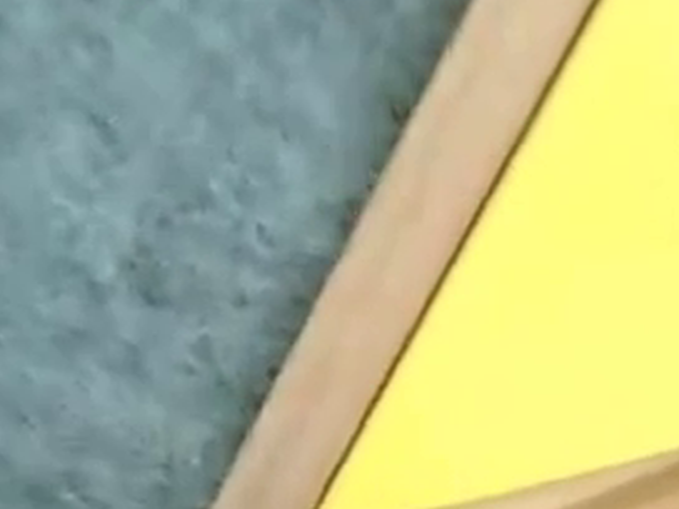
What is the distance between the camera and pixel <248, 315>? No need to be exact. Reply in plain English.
Roughly 12 cm.
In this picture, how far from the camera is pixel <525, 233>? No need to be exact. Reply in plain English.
Roughly 11 cm.
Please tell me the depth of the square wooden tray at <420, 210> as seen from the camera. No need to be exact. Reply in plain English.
Estimated at 11 cm.
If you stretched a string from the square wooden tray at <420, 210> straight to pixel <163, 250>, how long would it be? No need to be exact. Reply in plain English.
roughly 3 cm
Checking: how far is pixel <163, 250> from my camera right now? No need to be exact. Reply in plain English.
Roughly 12 cm from the viewpoint.
